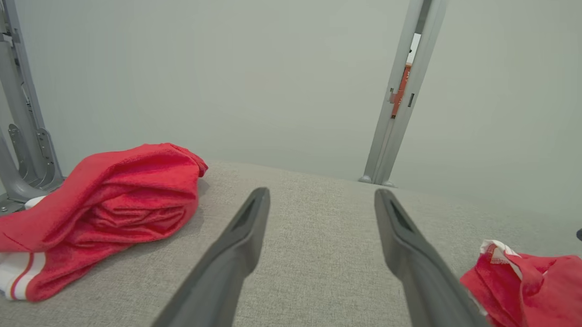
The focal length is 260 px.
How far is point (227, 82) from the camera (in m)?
0.682
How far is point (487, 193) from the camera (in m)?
0.780
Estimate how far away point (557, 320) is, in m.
0.202
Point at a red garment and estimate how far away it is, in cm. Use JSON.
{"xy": [122, 203], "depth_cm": 22.9}
